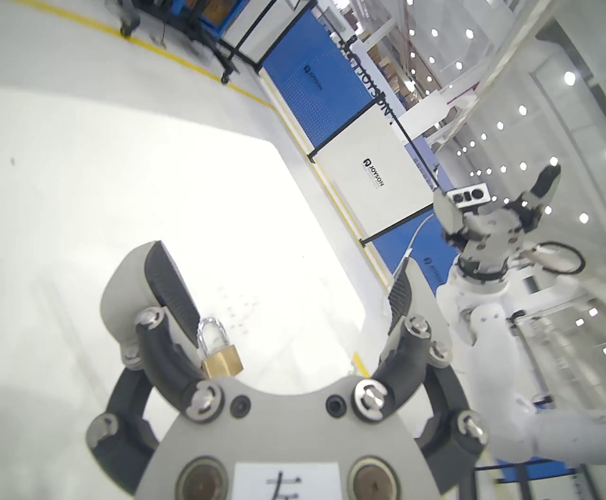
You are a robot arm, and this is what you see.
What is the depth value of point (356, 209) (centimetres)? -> From the lens, point (356, 209) is about 297.2cm away.
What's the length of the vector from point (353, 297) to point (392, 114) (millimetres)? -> The distance separating point (353, 297) and point (392, 114) is roughly 2617mm.
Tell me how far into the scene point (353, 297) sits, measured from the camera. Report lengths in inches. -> The range from the camera to point (353, 297) is 26.2in.
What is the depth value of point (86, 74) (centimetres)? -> The distance from the camera to point (86, 74) is 103.5cm.
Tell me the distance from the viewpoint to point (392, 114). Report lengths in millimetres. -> Point (392, 114) appears at a camera distance of 2472mm.
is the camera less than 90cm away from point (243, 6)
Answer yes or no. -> no
